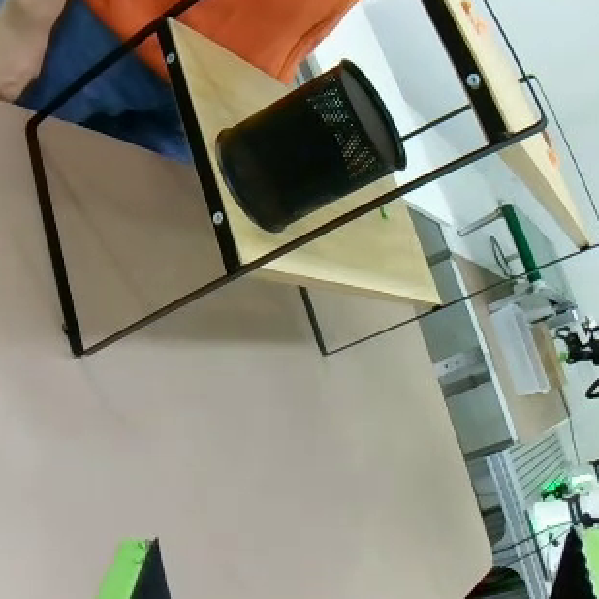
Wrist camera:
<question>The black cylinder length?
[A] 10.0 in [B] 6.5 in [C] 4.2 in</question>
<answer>[C] 4.2 in</answer>
